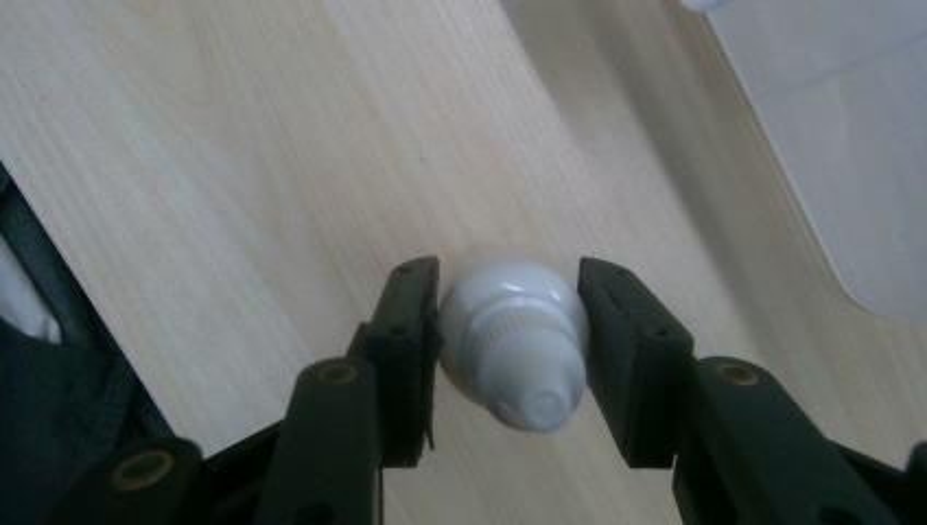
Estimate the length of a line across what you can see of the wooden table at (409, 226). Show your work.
Actual size ~ 24.8 cm
Edge pixels: (43, 221), (808, 233)
Size in pixels = sqrt((808 - 43)**2 + (233 - 221)**2) = 765 px
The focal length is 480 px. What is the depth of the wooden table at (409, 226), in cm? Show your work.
Distance = focal length * actual size / size in pixels = 480 * 24.8 / 765 = 15.6 cm
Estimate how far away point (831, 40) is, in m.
0.15
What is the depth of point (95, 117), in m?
0.15
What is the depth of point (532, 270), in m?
0.09
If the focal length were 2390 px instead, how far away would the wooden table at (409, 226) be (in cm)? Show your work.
Distance = focal length * actual size / size in pixels = 2390 * 24.8 / 765 = 77.5 cm
